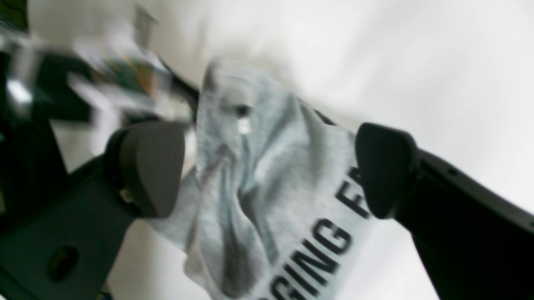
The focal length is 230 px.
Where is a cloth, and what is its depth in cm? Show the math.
Position in the image: (269, 221)
Edges: (195, 169), (367, 233)
Span in the image = √((367 - 195)² + (233 - 169)²) = 184 px
Real span ≈ 19.6 cm
Depth = focal length · real span / span in the image = 230 · 19.6 / 184 = 24.5 cm
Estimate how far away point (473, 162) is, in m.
0.23
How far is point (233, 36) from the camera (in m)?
0.29
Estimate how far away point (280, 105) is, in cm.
25.6
